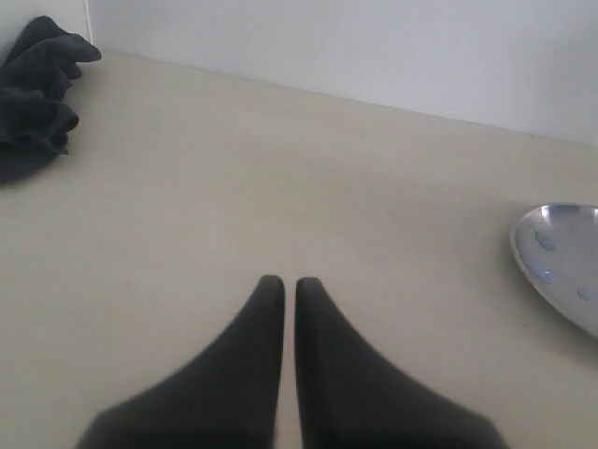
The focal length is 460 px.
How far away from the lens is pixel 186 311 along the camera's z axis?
0.320 metres

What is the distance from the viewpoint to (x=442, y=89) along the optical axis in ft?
2.031

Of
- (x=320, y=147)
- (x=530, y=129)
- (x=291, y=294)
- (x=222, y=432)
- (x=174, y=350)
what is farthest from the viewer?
(x=530, y=129)

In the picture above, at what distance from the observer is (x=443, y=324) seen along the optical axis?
1.117ft

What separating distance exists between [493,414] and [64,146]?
436 millimetres

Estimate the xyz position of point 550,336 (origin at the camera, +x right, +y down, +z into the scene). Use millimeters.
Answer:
(187, 98, 343)

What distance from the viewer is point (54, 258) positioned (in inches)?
13.55

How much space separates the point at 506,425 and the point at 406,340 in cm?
7.6

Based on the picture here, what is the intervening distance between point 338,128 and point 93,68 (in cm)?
34.2

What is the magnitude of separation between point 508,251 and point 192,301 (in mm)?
282

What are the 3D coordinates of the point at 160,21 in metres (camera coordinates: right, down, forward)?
(-0.187, -0.248, 0.635)

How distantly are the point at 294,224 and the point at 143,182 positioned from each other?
0.487 feet

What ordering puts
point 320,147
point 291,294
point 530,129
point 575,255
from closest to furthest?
point 291,294 < point 575,255 < point 320,147 < point 530,129

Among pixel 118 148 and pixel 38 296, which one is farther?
pixel 118 148

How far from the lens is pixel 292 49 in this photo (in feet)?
2.043

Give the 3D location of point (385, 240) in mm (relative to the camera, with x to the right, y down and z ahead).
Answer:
(79, 33, 409)

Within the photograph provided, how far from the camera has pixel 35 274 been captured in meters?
0.330

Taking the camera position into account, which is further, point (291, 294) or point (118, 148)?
point (118, 148)

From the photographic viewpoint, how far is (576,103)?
1.969 ft

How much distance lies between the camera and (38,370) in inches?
10.79

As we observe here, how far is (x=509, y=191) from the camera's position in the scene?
0.505 meters

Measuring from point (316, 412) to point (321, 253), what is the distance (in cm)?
32.6

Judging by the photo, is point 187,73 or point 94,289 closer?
point 94,289
